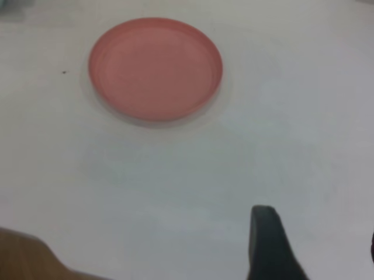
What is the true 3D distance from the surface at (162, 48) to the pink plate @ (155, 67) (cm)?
roughly 4.2cm
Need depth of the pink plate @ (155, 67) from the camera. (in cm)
roughly 55.9cm
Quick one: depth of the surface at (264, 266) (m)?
roughly 0.088m
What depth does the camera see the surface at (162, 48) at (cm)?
roughly 58.1cm
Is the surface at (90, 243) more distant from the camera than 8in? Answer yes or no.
yes
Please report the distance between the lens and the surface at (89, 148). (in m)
roughly 0.483m
